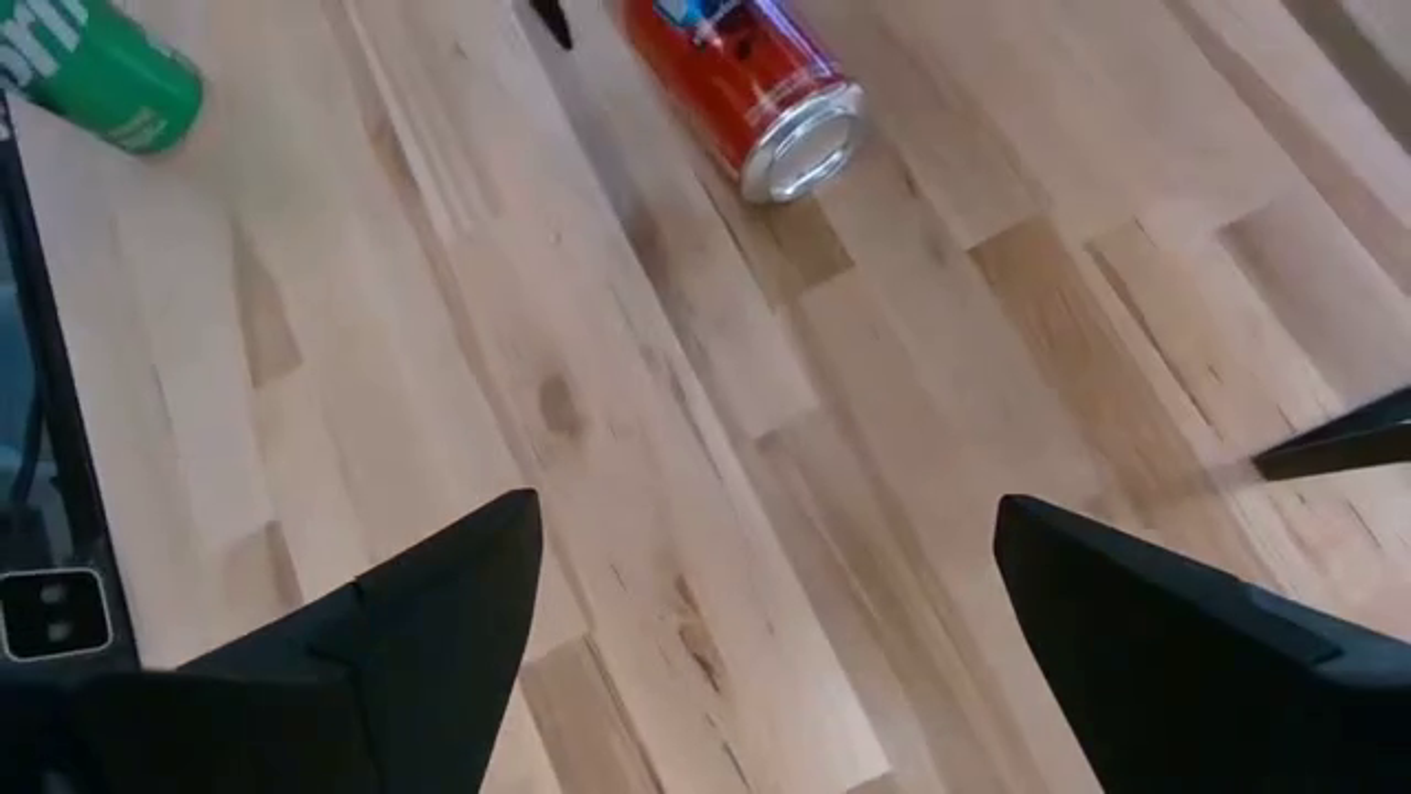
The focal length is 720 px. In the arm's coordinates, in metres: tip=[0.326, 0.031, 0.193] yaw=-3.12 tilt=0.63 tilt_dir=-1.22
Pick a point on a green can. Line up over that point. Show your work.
Green can: at (84, 62)
Where the gripper would land: (855, 547)
Gap right in the picture: about -0.361 m
Gap up in the picture: about 0.231 m
Picture right, in the arm's axes = (cos(yaw), sin(yaw)) = (cos(-3.12), sin(-3.12)) = (-1.000, -0.022)
Picture up, in the arm's axes = (-sin(yaw), cos(yaw)) = (0.022, -1.000)
Move = gap right * picture right + gap up * picture up = -0.361 * (-1.000, -0.022) + 0.231 * (0.022, -1.000) = (0.366, -0.223) m
Goal = tip + move = (0.326, 0.031) + (0.366, -0.223) = (0.692, -0.192) m
Length of the move = sqrt(0.366^2 + (-0.223)^2) = 0.429 m
Lined up already (within 0.02 m)? 0.429 >= 0.02, so no
